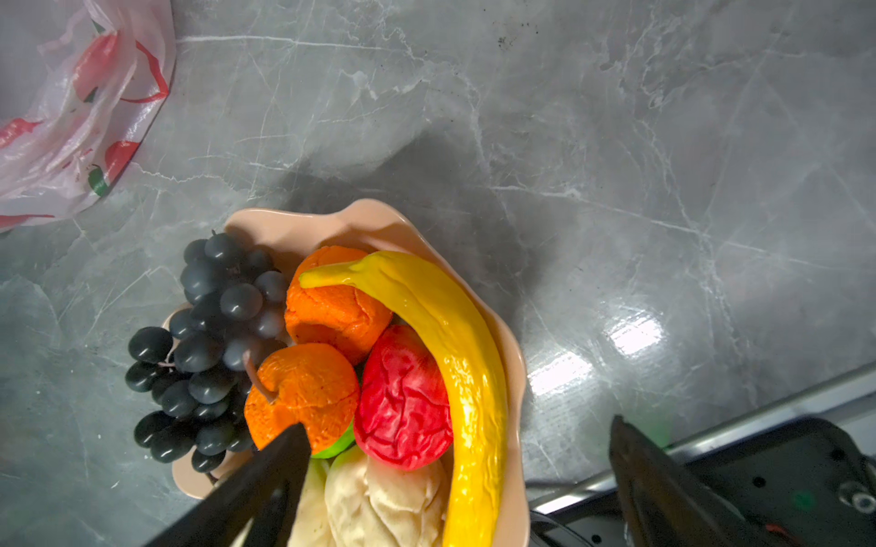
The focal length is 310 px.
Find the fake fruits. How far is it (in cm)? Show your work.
Position in the image: (332, 303)
Edge pixels: (291, 281), (390, 320)
Apparent size = √((390 − 291)² + (320 − 281)²) = 106 px
True size ≈ 5.8 cm
Depth = focal length × true size ÷ apparent size = 310 × 5.8 ÷ 106 = 17.0 cm
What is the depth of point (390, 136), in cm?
22.6
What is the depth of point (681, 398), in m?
0.19
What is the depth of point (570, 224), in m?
0.20
